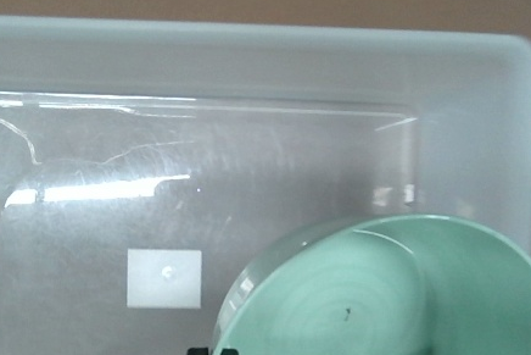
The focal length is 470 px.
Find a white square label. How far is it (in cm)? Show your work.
Pixel: (165, 277)
Opposite edges: (127, 278), (200, 278)
Size in the image = 200 − 127 = 73 px
Physical size ≈ 4.4 cm
Depth = focal length × physical size / size in the image = 470 × 4.4 / 73 = 28.3 cm
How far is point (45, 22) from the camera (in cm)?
17.7
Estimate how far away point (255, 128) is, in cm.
28.5
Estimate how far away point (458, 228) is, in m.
0.152
